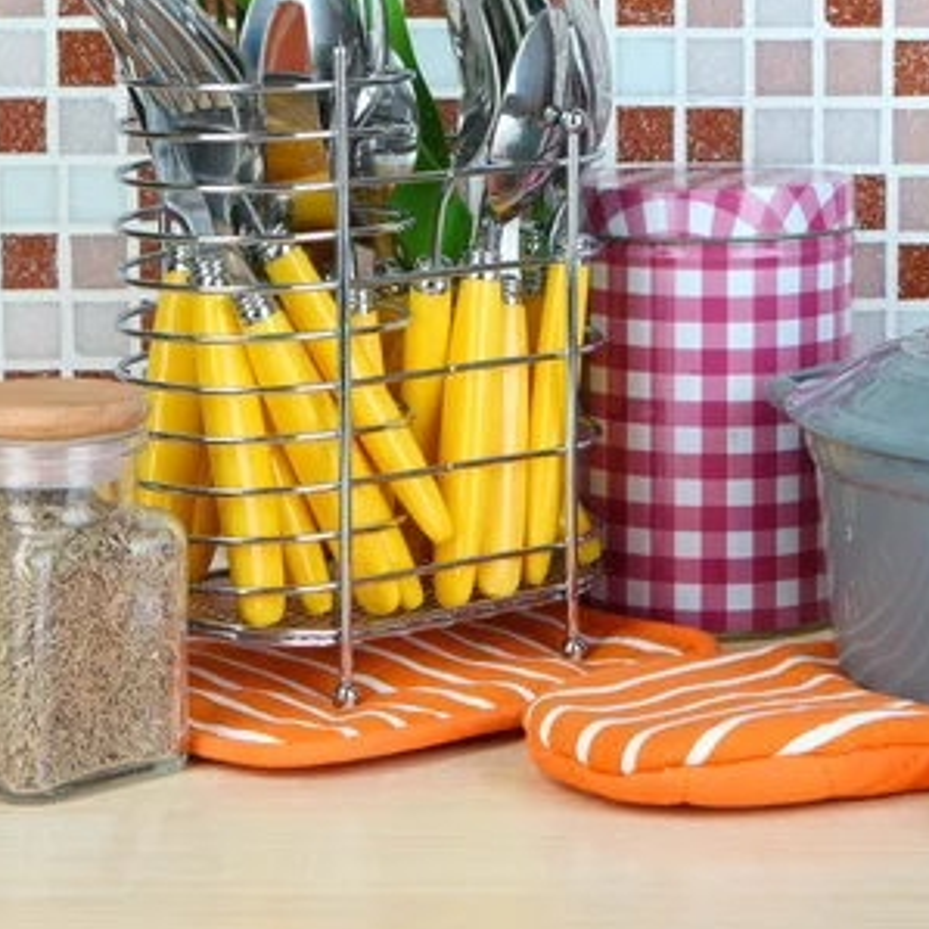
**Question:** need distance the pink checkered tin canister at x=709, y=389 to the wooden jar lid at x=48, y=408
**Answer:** Approximately 214mm.

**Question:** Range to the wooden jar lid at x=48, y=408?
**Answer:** Estimated at 971mm.

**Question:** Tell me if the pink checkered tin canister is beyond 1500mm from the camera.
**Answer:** no

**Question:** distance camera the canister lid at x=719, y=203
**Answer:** I'd estimate 1094mm.

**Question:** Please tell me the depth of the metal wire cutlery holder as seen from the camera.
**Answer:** Somewhere near 1071mm.

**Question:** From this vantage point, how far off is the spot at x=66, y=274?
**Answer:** Its depth is about 1194mm.

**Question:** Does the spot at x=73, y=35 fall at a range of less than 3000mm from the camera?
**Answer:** yes

